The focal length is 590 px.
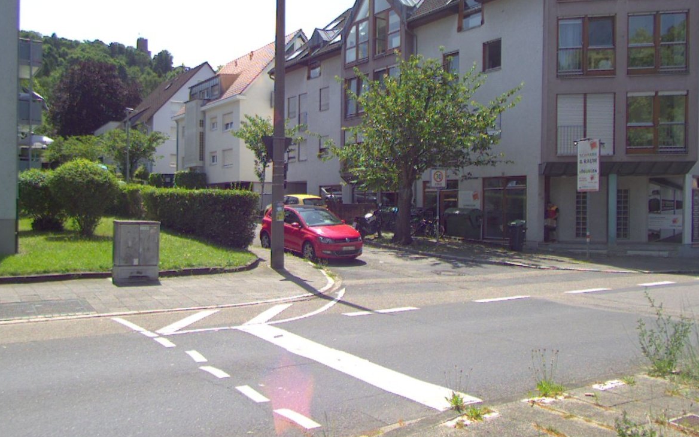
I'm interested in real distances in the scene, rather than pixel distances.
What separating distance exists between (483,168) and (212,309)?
62.5 feet

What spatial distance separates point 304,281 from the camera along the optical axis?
12508 millimetres

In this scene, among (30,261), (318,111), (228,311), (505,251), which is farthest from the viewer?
(318,111)

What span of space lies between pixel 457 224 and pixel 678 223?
26.5ft

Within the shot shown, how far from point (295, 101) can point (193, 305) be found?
2928cm

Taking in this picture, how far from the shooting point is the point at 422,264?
1646 centimetres

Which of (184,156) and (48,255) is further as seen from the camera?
(184,156)

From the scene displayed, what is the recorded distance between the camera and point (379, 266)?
15.7m

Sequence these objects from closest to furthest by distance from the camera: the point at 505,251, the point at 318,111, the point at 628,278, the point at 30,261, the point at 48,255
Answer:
the point at 30,261 < the point at 48,255 < the point at 628,278 < the point at 505,251 < the point at 318,111

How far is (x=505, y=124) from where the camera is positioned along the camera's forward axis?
82.8ft

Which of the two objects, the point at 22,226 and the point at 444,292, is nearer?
the point at 444,292

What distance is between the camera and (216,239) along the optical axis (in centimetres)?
1625

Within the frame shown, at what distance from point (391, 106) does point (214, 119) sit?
28889 millimetres

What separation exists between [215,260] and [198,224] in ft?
14.2

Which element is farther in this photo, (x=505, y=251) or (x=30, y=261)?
(x=505, y=251)

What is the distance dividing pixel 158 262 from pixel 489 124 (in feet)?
49.3

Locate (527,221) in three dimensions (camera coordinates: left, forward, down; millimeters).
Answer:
(-7020, 24473, 109)

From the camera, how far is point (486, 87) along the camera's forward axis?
25957mm

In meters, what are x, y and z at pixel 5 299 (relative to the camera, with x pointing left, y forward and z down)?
(5.45, 8.84, 1.23)

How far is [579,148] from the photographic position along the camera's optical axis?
20439mm

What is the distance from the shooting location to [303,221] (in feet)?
55.5

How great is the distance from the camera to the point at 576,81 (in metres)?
22.9

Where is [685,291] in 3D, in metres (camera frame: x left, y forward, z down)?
(-6.79, 12.88, 1.42)
